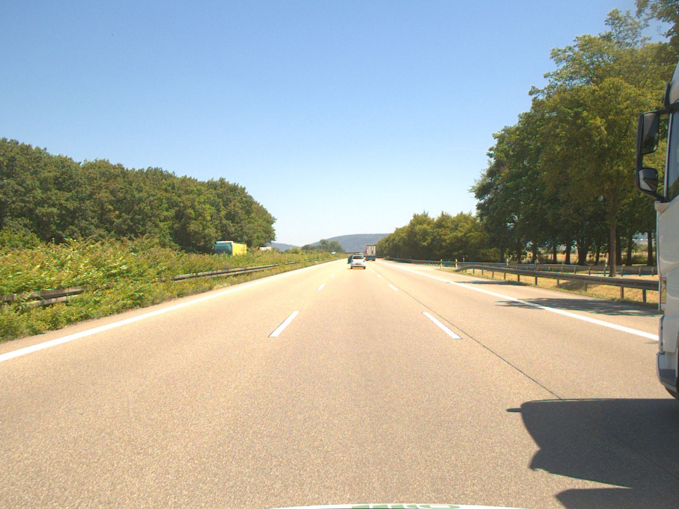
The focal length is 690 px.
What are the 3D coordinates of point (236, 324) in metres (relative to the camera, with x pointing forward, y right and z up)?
(15.28, -2.28, -1.48)

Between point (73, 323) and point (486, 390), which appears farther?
point (73, 323)

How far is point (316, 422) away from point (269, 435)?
61 centimetres

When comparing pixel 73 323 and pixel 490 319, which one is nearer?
pixel 73 323

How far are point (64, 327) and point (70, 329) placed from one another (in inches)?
5.2

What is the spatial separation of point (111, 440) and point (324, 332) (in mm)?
8162

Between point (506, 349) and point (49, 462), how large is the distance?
7.84m

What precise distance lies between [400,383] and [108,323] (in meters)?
9.47

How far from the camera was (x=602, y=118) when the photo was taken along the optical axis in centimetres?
3714

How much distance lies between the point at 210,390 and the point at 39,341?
232 inches

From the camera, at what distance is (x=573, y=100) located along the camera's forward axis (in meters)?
38.2

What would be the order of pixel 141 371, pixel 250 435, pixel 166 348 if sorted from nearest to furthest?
pixel 250 435 < pixel 141 371 < pixel 166 348

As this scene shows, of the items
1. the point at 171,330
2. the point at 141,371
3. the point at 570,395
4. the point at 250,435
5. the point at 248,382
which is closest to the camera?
the point at 250,435

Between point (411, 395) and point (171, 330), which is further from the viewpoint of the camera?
point (171, 330)

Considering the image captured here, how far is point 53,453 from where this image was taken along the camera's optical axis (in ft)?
17.6

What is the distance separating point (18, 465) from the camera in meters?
5.14

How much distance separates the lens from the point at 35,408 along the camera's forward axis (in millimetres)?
6978

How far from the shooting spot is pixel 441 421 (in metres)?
6.42

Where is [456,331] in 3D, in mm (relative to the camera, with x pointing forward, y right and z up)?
(13871, 2385, -1501)

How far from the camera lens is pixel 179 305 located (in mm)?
20859

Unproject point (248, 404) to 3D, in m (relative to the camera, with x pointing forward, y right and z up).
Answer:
(7.13, -0.94, -1.47)

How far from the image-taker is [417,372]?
9114 millimetres

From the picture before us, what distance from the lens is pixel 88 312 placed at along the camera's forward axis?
16278 millimetres
